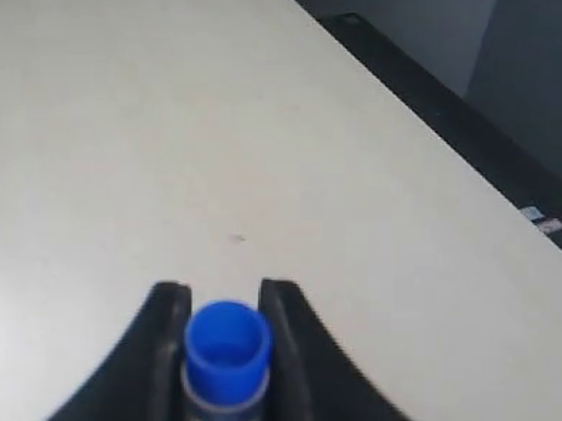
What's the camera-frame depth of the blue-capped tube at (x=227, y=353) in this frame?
about 0.102 m
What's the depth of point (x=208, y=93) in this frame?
about 0.556 m
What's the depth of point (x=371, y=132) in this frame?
about 0.542 m
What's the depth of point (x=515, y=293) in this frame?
about 0.433 m
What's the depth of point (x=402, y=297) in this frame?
about 0.418 m
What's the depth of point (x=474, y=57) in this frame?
about 0.970 m
